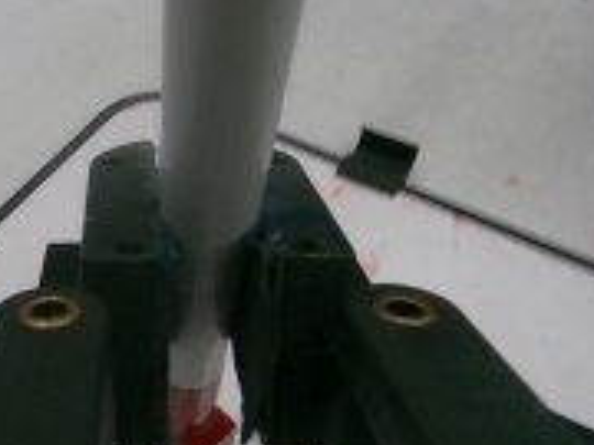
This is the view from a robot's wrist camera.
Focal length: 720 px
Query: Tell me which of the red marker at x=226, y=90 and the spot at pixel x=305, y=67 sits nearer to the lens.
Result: The red marker at x=226, y=90.
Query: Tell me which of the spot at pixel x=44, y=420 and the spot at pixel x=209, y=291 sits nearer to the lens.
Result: The spot at pixel x=44, y=420.
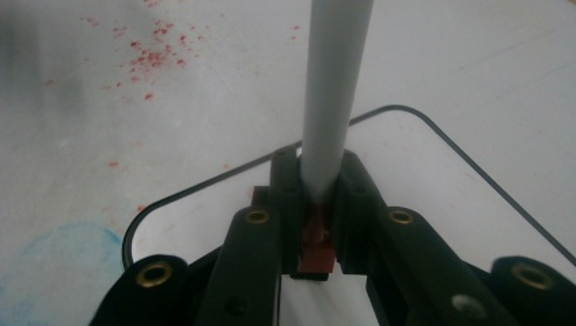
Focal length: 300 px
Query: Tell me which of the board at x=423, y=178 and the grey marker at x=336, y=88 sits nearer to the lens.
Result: The grey marker.
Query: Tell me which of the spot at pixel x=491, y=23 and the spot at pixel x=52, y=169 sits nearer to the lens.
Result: The spot at pixel x=52, y=169.
